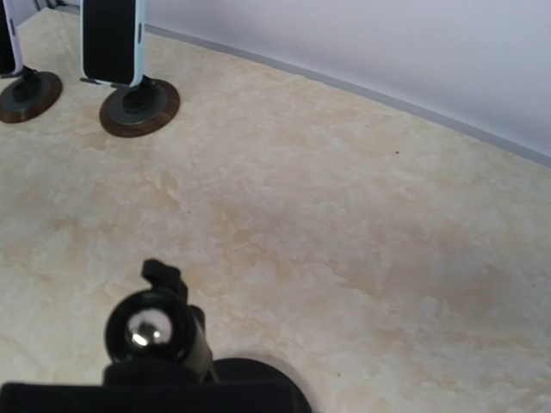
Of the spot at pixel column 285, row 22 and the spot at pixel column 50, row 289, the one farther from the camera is the spot at pixel column 285, row 22.
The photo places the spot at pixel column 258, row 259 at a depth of 367 mm.
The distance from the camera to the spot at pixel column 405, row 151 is 429 mm.
